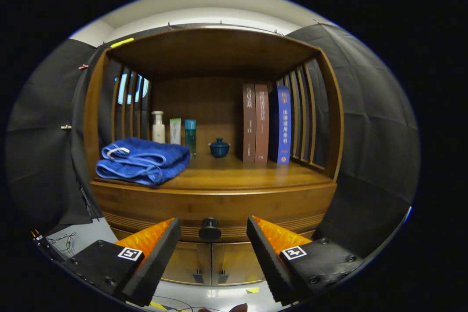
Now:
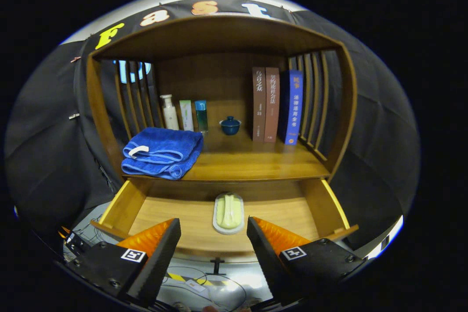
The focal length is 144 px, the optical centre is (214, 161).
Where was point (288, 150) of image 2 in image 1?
[281, 167]
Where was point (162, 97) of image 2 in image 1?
[154, 113]
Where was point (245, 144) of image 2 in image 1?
[235, 164]
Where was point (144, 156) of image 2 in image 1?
[122, 158]
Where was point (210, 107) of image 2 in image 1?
[199, 130]
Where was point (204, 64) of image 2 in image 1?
[197, 88]
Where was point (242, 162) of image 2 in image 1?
[232, 175]
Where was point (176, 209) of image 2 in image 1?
hidden
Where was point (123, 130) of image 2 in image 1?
hidden
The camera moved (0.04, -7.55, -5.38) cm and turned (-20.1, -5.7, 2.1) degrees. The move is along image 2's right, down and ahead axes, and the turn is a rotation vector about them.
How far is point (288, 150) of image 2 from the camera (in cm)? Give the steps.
Same point in image 1: (281, 167)
Lens distortion: too large to triangulate
Depth by eye ≈ 37.5 cm
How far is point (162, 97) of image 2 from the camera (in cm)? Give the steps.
Same point in image 1: (154, 113)
Lens distortion: too large to triangulate
Depth by eye ≈ 40.7 cm
